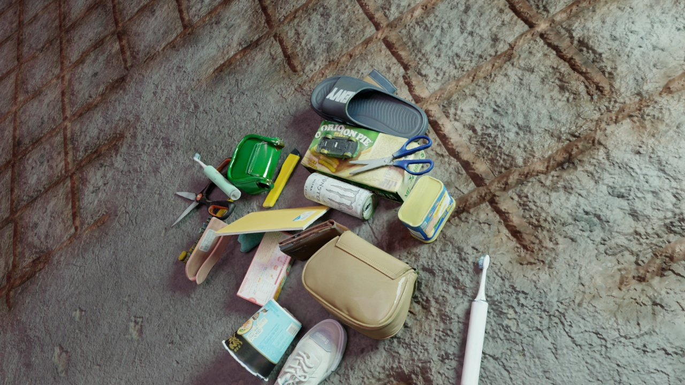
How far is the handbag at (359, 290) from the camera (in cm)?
88.1
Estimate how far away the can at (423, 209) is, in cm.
89.0
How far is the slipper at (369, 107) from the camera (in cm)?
102.1
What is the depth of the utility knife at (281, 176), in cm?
111.1
